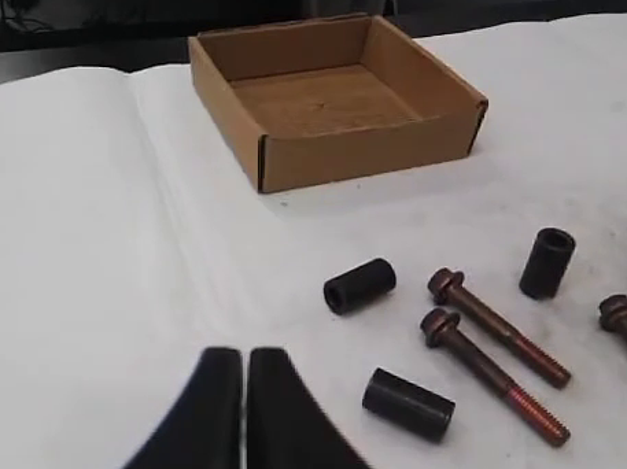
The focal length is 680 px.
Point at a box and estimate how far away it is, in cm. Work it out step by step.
Location: (373, 146)
Endpoints: (210, 116), (470, 84)
Span in the image = √((470 - 210)² + (116 - 84)²) = 262 px
True span ≈ 16.8 cm
Distance from the camera = focal length · true span / span in the image = 680 · 16.8 / 262 = 43.6 cm
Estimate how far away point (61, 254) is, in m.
0.35
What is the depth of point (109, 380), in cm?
28.7
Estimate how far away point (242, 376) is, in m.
0.10
